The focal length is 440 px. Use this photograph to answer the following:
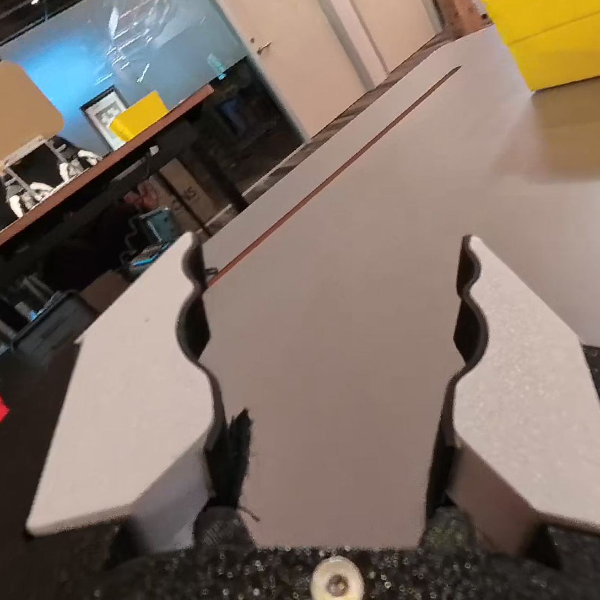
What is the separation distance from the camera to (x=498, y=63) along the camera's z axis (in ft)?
1.70

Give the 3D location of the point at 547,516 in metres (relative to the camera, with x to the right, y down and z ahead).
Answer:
(0.034, 0.029, 0.059)

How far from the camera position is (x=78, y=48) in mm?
3370

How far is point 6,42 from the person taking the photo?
319.1cm

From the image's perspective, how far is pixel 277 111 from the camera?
13.628ft

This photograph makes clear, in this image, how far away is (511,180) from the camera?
305 mm

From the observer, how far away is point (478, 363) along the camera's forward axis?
0.268 feet

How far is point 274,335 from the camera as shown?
339mm

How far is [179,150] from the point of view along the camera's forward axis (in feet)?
5.53

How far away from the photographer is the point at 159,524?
0.224ft
